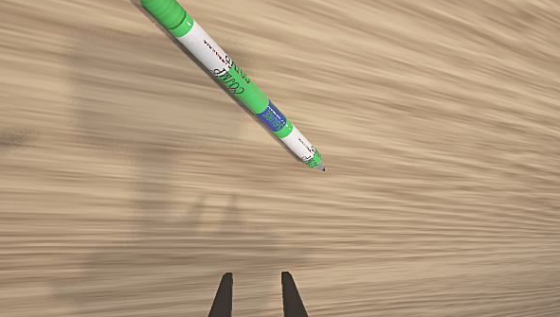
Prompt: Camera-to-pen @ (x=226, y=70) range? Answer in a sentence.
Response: It's roughly 194 millimetres from the lens.

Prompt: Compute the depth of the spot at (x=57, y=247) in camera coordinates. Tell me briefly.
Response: Approximately 240 millimetres.

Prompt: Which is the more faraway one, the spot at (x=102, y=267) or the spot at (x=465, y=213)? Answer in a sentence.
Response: The spot at (x=465, y=213) is further away.

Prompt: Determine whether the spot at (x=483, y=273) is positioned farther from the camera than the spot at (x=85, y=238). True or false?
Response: True.

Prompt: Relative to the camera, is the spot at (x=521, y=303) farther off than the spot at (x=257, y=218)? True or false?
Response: True.

